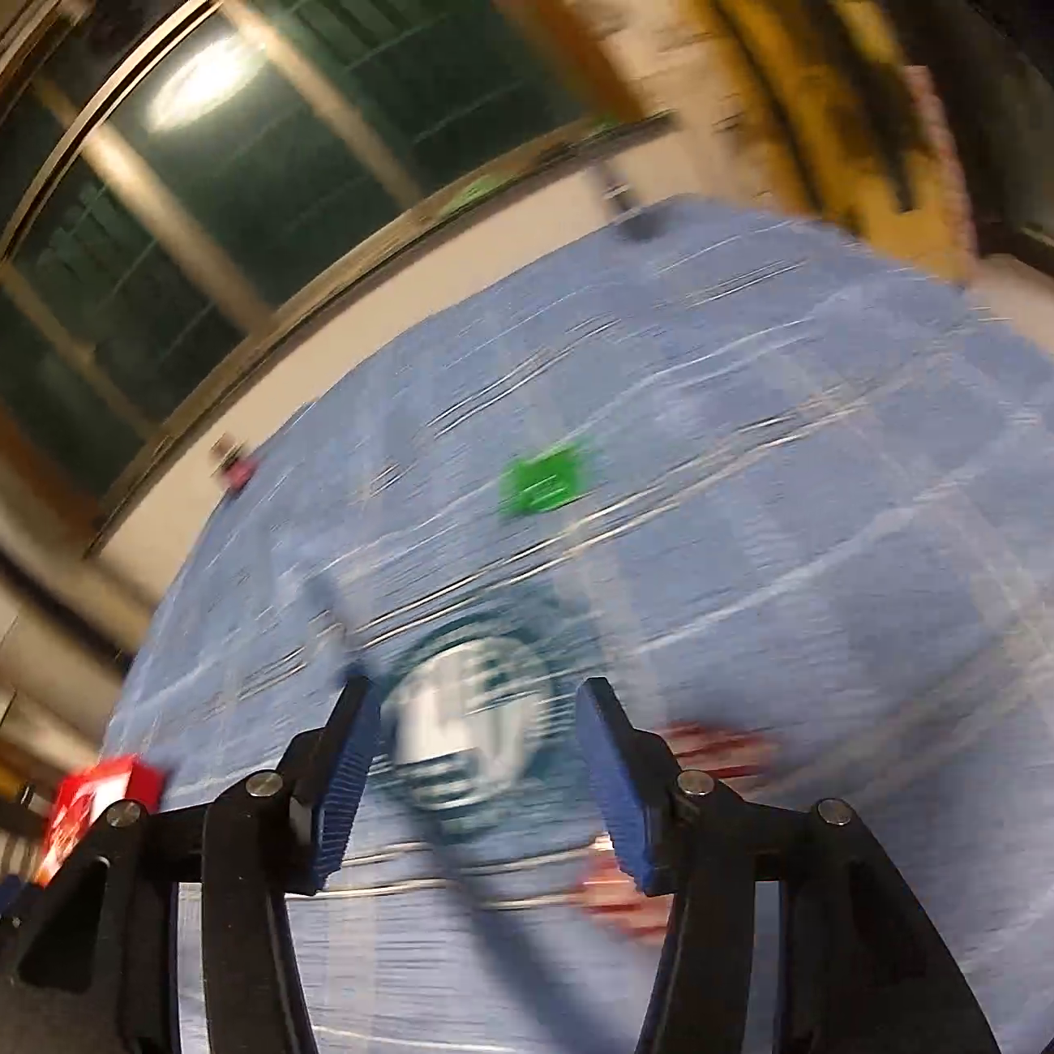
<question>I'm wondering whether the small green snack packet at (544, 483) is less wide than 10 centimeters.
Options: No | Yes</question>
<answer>Yes</answer>
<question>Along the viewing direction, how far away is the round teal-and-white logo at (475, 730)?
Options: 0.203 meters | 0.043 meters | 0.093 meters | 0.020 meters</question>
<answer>0.203 meters</answer>
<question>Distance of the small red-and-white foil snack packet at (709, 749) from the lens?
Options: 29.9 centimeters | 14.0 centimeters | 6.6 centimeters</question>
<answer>14.0 centimeters</answer>
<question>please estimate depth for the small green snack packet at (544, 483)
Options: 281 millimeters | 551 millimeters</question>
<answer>281 millimeters</answer>
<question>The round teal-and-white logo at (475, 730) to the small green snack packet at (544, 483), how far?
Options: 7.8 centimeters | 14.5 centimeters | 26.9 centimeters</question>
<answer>14.5 centimeters</answer>
